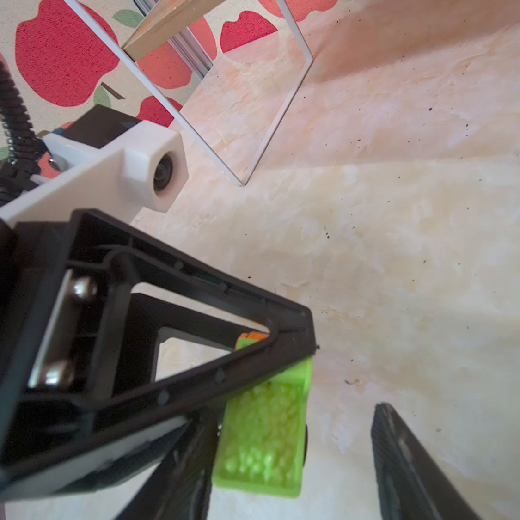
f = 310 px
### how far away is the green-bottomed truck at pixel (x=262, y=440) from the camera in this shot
~3.7 in

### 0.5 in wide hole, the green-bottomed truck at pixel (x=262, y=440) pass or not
No

